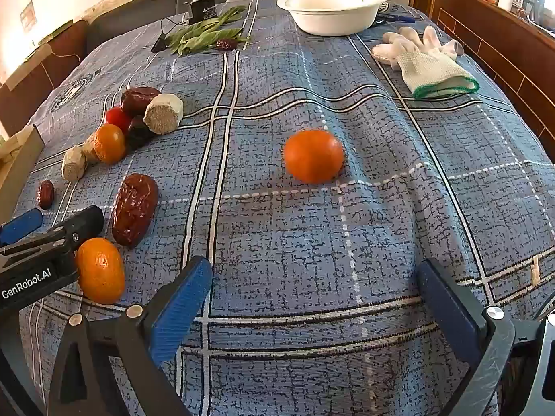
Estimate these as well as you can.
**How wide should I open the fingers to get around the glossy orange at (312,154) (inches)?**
1.3 inches

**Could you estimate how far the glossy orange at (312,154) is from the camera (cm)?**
12.5 centimeters

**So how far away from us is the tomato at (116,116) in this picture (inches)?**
6.1 inches

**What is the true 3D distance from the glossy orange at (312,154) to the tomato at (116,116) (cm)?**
17.6 centimeters

